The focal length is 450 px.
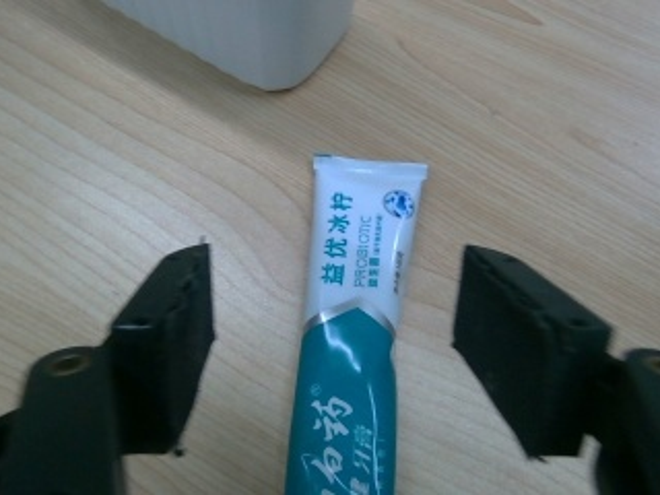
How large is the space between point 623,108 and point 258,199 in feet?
0.580

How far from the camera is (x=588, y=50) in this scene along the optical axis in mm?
230

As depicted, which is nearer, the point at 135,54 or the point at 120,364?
the point at 120,364

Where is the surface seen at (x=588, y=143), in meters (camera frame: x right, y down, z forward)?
(0.116, -0.047, 0.211)

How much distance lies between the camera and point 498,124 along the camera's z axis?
8.22 inches

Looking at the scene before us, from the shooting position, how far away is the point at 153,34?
0.206m

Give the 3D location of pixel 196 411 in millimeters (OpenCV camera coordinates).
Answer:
(-47, 58, 154)

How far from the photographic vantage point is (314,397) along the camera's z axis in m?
0.142

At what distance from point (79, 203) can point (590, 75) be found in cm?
24.2

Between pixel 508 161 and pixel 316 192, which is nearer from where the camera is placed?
pixel 316 192

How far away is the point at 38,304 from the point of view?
16.0 cm

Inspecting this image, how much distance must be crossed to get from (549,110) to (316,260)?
0.136 metres

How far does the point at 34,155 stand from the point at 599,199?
0.243m

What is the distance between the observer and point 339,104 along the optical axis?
0.204m

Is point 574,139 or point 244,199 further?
point 574,139

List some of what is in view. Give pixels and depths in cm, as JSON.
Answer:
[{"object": "bin", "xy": [242, 36], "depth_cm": 17.0}, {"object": "toothpaste tube", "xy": [355, 331], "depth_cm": 15.0}]

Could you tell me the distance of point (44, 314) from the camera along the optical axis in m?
0.158

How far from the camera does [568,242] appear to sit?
0.193m
